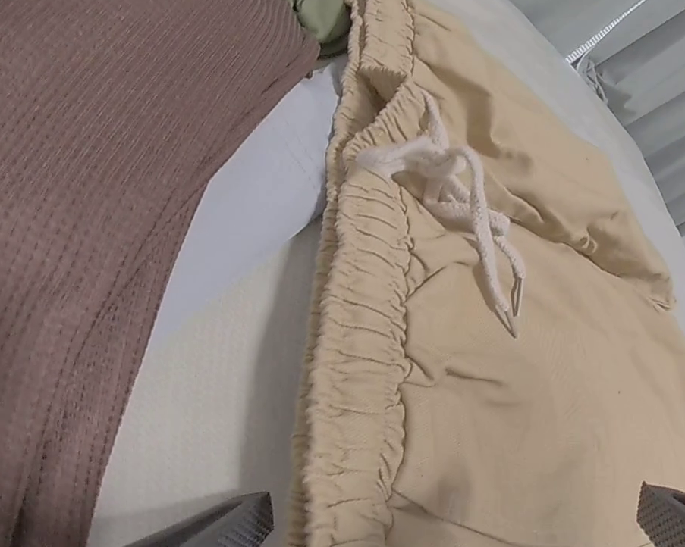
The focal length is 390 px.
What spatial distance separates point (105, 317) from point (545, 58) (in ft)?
3.022

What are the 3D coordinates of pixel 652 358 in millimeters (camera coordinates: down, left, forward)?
(72, -261, 262)

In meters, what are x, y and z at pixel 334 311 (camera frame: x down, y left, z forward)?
(0.011, 0.002, 0.117)

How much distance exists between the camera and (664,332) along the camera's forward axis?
296mm

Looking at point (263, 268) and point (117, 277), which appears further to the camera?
point (263, 268)

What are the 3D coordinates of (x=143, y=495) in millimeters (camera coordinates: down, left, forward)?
(49, 48, 81)

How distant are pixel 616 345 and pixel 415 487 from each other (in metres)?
0.215

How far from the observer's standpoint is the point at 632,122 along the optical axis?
4.115ft

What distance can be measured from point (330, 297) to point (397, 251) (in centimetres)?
3.6

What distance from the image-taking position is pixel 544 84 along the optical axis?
21.05 inches

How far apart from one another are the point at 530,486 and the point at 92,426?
148 millimetres

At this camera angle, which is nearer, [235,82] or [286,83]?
[235,82]

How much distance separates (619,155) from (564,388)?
823mm

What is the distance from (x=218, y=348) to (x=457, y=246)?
0.105 m

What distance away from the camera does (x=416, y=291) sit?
0.142 metres

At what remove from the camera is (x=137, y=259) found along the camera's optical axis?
85 millimetres

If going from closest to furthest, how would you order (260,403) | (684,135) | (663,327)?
(260,403), (663,327), (684,135)

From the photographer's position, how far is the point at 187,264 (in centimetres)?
10.6

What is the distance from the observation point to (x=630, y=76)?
3.473 feet

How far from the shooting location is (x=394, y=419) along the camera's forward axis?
0.112 m

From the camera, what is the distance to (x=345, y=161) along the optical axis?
5.76 inches

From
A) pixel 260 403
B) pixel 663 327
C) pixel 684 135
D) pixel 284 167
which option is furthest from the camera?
pixel 684 135

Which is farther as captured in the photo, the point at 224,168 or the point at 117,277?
the point at 224,168
